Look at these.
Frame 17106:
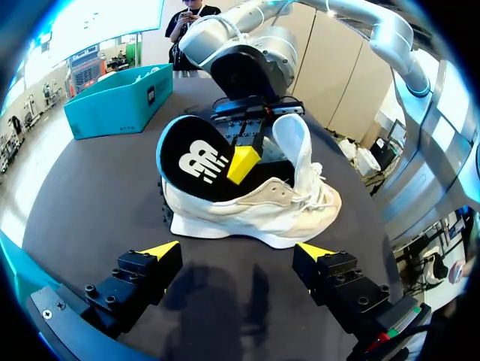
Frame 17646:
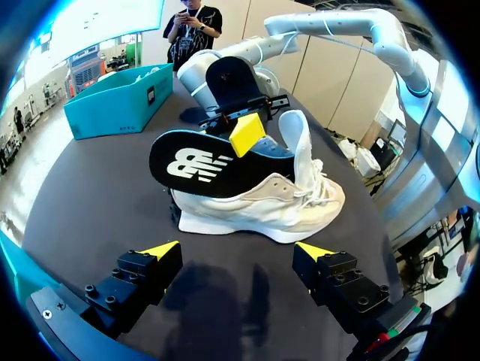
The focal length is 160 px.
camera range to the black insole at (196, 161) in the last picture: 140 mm.
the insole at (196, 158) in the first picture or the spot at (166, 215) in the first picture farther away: The spot at (166, 215) in the first picture.
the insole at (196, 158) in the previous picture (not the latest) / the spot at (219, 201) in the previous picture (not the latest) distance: 55 mm.
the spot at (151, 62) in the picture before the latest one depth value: 1517 mm.
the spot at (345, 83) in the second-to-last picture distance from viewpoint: 1601 mm.
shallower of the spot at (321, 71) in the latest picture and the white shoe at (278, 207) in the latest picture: The white shoe at (278, 207) in the latest picture.
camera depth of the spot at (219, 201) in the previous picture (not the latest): 163 mm.
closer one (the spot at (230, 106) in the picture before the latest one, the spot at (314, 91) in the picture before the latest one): The spot at (230, 106) in the picture before the latest one.
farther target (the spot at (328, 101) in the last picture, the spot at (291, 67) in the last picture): The spot at (328, 101) in the last picture.
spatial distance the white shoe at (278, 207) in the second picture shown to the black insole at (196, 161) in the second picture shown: 114 mm.
